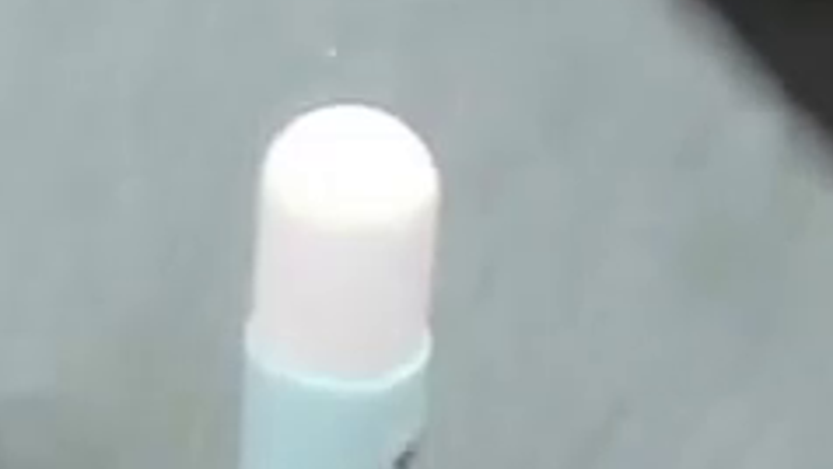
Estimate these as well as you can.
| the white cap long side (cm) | 2.0 |
